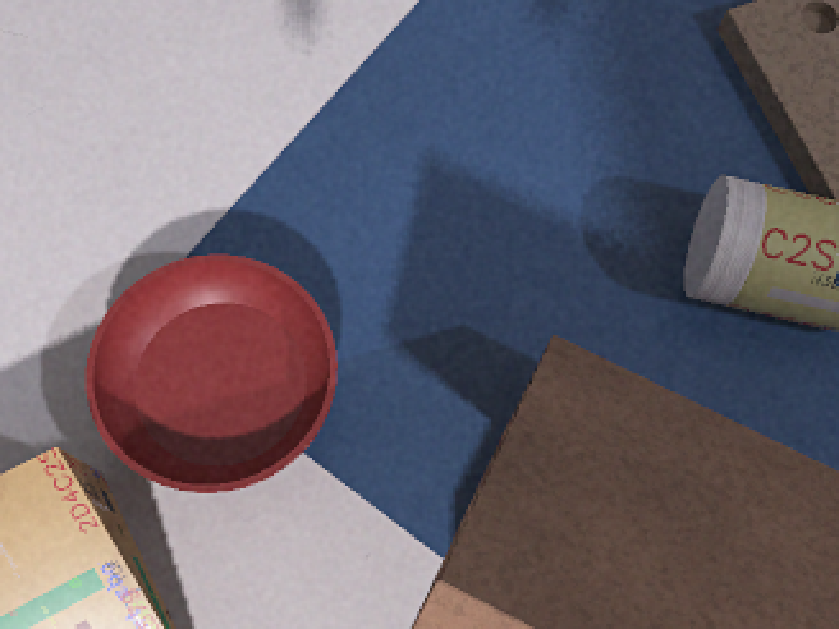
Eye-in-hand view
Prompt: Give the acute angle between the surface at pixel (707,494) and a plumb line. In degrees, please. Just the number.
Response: 45

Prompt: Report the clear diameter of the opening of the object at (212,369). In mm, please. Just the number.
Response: 90

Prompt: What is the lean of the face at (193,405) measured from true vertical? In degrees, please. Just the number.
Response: 90

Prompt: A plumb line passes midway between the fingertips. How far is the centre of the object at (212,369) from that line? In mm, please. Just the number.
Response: 145

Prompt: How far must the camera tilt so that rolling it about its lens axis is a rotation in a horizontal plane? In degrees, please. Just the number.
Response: 20

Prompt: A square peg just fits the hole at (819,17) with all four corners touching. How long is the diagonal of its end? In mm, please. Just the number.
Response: 18

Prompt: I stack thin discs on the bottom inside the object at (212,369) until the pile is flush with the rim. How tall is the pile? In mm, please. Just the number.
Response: 18

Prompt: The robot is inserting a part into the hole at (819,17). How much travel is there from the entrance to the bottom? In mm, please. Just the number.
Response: 7

